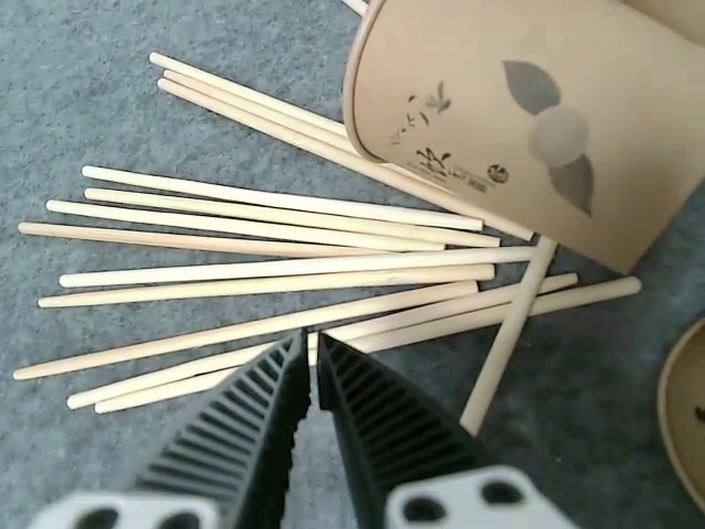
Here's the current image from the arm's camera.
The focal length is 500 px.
[request] Where along the depth axis is point <563, 268>, counting from the camera?
1: 24.8 cm
2: 15.8 cm
3: 6.4 cm
4: 10.0 cm
[reply] 2
[request] So which is further, point <375, 176> or point <649, 478>?
1: point <649, 478>
2: point <375, 176>
[reply] 2
[request] Compare the depth of point <425, 399> and point <440, 73>. Which is farther?
1: point <425, 399>
2: point <440, 73>
[reply] 2
[request] Q: distance between point <425, 399> and point <563, 268>?
1: 16.2 cm
2: 4.1 cm
3: 8.1 cm
4: 32.1 cm
[reply] 3
[request] Measure how far point <552, 142> and point <649, 478> are from each other.
1: 86.7 cm
2: 41.1 cm
3: 9.2 cm
4: 19.5 cm
[reply] 3
[request] Depth estimate for point <521, 23>, please.
1: 7.2 cm
2: 11.3 cm
[reply] 2
